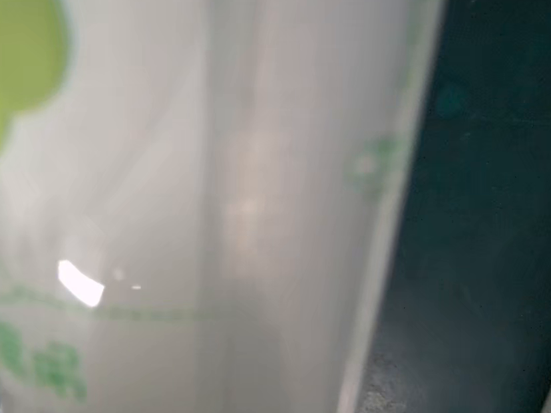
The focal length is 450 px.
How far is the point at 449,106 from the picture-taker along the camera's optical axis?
25.4 centimetres

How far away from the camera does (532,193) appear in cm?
25.4

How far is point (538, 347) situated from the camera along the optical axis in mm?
261

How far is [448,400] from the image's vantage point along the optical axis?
0.268m

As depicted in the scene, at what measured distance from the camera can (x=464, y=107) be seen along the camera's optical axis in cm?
25.3

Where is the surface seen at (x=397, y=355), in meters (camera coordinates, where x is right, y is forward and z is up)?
(0.064, 0.268, -0.078)

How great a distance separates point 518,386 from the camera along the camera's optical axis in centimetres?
26.3

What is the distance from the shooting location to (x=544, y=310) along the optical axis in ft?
0.848

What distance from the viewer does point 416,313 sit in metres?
0.265

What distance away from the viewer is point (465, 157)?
0.256 metres
